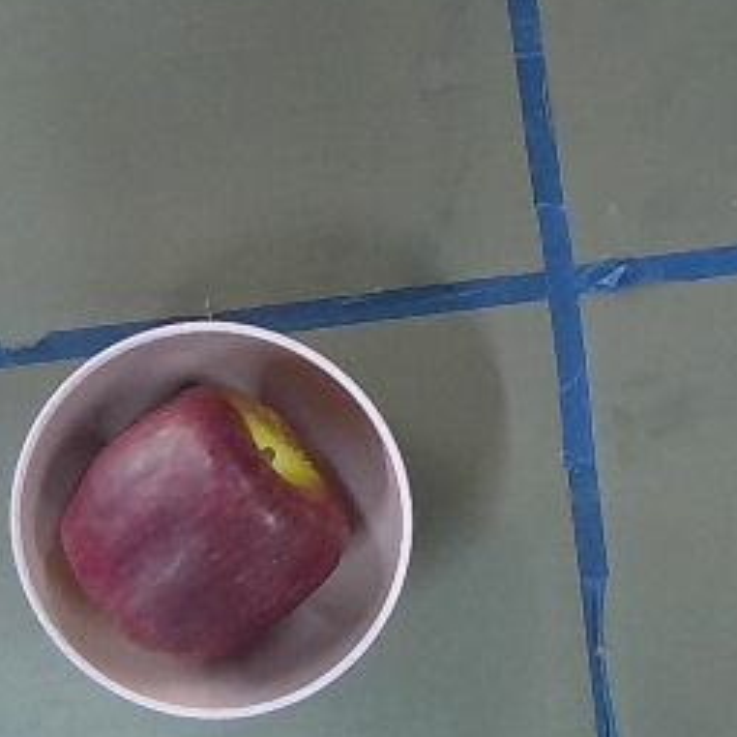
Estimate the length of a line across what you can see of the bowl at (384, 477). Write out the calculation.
True size ≈ 12.1 cm
Edge pixels: (211, 323), (211, 718)
Size in pixels = 718 - 323 = 395 px
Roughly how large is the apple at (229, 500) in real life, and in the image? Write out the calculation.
True size ≈ 7.7 cm
Edge pixels: (104, 615), (300, 437)
Size in pixels = √((300 - 104)² + (615 - 437)²) = 265 px
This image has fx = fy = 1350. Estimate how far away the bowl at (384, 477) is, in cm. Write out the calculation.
Depth = focal length × true size / size in pixels = 1350 × 12.1 / 395 = 41.4 cm
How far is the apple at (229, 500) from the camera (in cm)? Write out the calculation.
Depth = focal length × true size / size in pixels = 1350 × 7.7 / 265 = 39.2 cm
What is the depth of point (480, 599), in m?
0.459
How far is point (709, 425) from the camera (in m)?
0.453
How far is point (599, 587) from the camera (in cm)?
45.8
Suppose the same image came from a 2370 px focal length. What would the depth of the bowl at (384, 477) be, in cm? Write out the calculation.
Depth = focal length × true size / size in pixels = 2370 × 12.1 / 395 = 72.6 cm
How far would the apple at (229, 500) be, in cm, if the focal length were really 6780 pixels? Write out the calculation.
Depth = focal length × true size / size in pixels = 6780 × 7.7 / 265 = 197.0 cm
